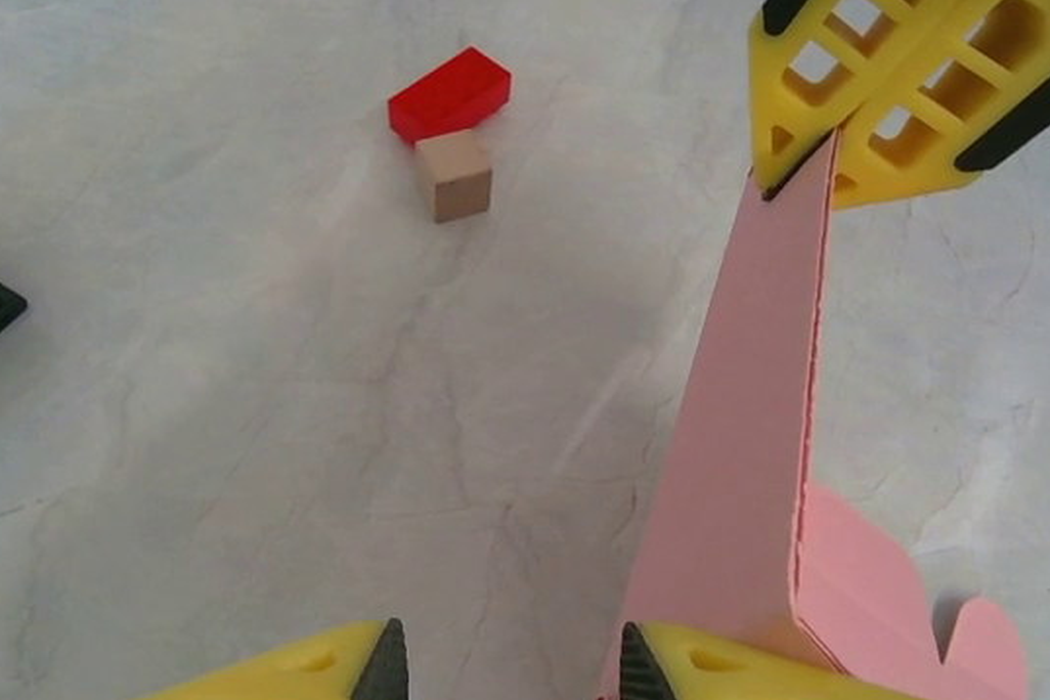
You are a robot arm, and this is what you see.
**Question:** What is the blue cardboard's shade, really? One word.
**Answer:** Pink

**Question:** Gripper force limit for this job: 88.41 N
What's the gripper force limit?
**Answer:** 88.41 N

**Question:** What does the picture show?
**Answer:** Yellow grippers are near a pink cardboard object on a pale marbled surface, with a red block and a small wooden cube nearby.

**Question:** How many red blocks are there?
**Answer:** Just one

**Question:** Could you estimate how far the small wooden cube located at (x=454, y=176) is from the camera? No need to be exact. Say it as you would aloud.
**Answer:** Fifteen inches

